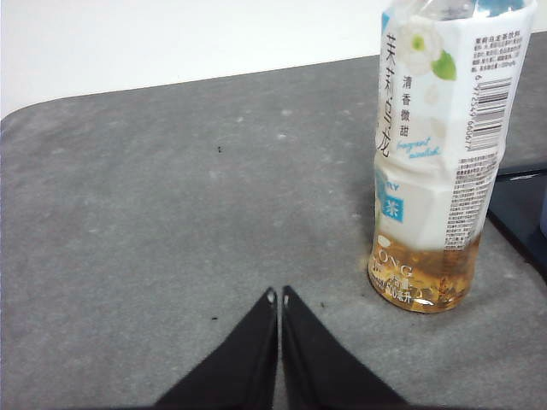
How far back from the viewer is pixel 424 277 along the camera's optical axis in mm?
236

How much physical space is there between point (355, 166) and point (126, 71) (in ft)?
1.44

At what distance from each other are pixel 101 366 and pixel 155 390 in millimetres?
43

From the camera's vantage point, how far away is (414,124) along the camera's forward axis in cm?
18.9

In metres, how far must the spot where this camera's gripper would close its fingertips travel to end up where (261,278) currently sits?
0.17

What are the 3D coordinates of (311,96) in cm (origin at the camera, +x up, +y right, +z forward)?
(16.0, 4.7, 57.2)

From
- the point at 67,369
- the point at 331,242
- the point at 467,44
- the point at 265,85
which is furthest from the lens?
the point at 265,85

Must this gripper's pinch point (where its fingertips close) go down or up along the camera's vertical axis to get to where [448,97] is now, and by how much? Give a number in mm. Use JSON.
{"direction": "up", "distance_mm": 80}

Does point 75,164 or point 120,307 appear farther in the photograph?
point 75,164

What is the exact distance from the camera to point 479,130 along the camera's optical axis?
0.19 metres

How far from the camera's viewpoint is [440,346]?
0.24 meters

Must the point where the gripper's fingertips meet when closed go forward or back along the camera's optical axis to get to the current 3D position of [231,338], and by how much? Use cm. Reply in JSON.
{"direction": "back", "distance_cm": 3.4}

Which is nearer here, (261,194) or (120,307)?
(120,307)

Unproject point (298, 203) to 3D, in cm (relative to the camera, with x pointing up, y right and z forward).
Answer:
(0.2, 1.8, 36.2)

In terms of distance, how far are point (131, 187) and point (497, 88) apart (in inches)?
13.51

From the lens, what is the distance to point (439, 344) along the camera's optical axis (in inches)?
9.35

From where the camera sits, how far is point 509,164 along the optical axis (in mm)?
382

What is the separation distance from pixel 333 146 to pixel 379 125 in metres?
0.24

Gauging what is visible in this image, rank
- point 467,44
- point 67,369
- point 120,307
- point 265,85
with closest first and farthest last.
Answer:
point 467,44
point 67,369
point 120,307
point 265,85

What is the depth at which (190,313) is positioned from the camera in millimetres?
270

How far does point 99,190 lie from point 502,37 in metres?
0.38

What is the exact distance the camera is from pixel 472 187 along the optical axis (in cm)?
20.8

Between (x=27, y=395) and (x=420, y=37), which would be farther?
(x=27, y=395)

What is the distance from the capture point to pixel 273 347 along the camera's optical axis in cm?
10.3

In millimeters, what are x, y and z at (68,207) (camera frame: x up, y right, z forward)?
(-2, -209, 387)

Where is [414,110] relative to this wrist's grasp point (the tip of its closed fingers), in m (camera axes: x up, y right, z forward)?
(0.076, 0.064, 0.066)

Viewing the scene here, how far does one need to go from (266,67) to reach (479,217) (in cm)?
51.9
